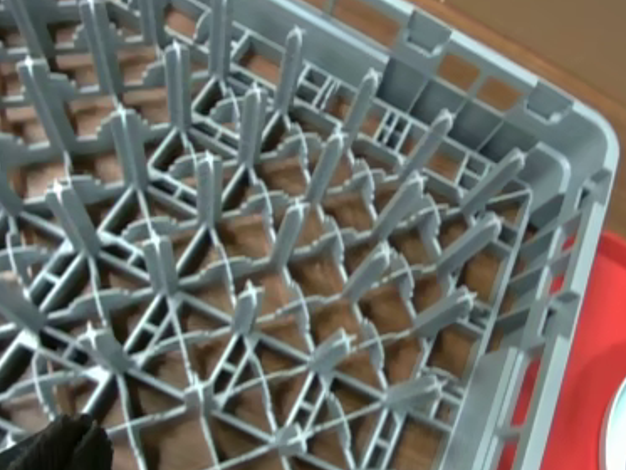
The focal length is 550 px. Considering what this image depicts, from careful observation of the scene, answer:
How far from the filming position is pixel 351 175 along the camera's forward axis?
411mm

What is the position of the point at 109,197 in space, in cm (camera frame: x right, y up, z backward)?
(-12.9, 2.4, -36.5)

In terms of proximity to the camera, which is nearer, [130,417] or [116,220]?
[130,417]

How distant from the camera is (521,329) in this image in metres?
0.34

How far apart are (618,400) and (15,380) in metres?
0.39

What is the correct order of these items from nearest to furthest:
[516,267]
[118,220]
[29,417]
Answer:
[29,417] < [118,220] < [516,267]

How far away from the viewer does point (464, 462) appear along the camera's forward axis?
1.006 ft

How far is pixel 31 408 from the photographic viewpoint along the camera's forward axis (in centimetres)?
31.7

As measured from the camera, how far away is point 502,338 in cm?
36.2

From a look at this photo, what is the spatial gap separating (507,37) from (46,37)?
0.39 m

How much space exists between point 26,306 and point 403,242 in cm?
24.1

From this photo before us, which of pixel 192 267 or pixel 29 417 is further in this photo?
pixel 192 267

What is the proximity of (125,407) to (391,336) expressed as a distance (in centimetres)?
16.9

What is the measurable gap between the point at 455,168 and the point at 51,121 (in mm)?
284

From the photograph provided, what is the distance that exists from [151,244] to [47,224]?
8.7cm

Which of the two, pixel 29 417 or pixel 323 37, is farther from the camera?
pixel 323 37

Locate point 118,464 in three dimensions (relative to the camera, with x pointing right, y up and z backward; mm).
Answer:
(-107, -128, -310)

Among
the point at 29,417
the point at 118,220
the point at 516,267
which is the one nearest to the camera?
the point at 29,417

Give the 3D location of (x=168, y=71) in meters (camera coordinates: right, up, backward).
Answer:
(-0.084, 0.096, -0.335)

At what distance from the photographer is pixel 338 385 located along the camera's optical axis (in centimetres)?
34.7

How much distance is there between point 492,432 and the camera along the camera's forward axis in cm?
29.7

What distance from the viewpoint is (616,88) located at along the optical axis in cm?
50.1

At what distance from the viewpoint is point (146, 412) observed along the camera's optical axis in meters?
0.33
